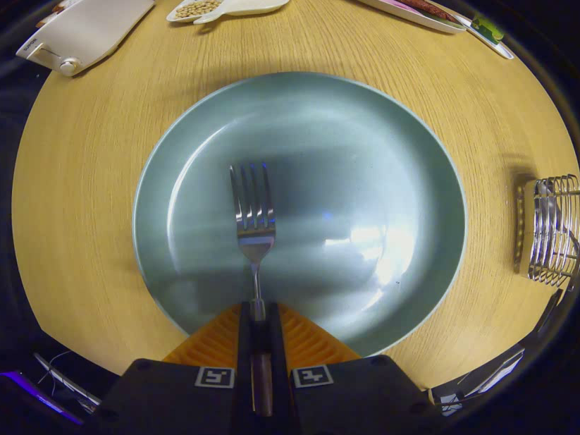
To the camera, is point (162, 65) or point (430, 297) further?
point (162, 65)

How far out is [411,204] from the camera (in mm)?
137

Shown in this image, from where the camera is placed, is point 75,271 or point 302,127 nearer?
point 302,127

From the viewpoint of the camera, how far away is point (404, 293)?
135 mm

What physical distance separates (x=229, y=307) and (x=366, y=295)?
93mm

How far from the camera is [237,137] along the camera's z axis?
14.0 centimetres

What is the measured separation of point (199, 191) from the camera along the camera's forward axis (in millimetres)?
143

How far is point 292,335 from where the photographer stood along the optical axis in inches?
3.90

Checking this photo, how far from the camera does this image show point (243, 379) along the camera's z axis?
0.197ft

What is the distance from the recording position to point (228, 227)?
0.14m

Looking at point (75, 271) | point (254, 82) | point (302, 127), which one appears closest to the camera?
point (254, 82)

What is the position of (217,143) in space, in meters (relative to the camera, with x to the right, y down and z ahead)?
(-0.047, -0.056, 0.140)

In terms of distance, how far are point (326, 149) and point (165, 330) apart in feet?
0.68

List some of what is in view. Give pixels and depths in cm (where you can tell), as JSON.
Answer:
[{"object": "holder", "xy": [555, 230]}, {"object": "fork", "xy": [252, 225], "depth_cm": 13.7}, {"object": "plate", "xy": [409, 159], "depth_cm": 13.1}, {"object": "table", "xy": [86, 166], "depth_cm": 15.8}]

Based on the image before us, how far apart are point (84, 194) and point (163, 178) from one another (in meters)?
0.12

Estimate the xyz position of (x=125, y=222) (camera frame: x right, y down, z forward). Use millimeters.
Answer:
(-134, 5, 156)

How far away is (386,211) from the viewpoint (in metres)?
0.14

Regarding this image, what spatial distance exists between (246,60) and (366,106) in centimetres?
11.1
